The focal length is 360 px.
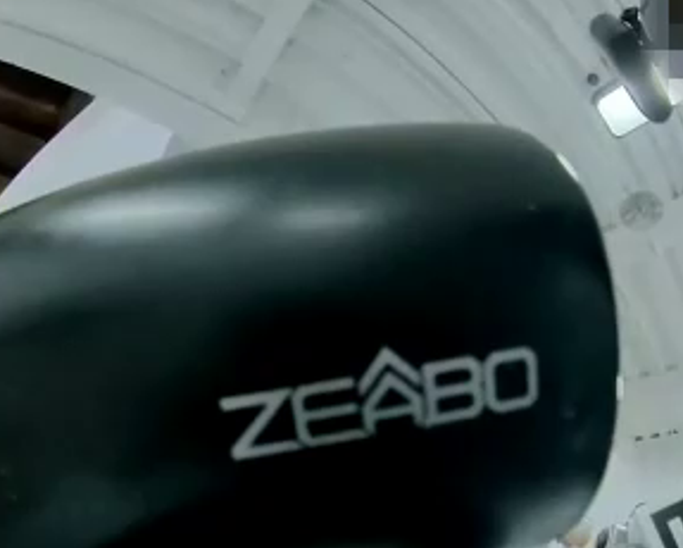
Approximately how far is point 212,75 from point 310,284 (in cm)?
183.4

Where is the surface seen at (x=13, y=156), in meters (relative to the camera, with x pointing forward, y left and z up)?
(1.550, 1.677, 0.764)

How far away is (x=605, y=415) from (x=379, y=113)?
1.805 meters

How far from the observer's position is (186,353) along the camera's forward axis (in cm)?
4.4

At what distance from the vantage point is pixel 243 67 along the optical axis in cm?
142.4

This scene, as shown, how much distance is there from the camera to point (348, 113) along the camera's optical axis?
1708 mm

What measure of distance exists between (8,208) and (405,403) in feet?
4.893

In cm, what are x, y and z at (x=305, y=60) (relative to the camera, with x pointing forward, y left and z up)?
(155.6, 13.7, 92.8)

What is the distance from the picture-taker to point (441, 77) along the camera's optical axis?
1538 millimetres

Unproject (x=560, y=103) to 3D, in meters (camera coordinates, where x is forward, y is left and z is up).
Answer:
(1.488, -0.928, 0.784)

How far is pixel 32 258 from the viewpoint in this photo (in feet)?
0.163

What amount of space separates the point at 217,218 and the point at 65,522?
55 mm

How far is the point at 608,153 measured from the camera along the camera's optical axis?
5.174 ft

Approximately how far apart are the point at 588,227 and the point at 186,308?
0.228 ft

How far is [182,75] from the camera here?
144.8 centimetres

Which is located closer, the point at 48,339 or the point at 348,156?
the point at 48,339

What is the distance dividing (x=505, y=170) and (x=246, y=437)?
0.063 meters

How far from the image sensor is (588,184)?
1.724m

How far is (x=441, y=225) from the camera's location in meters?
0.057
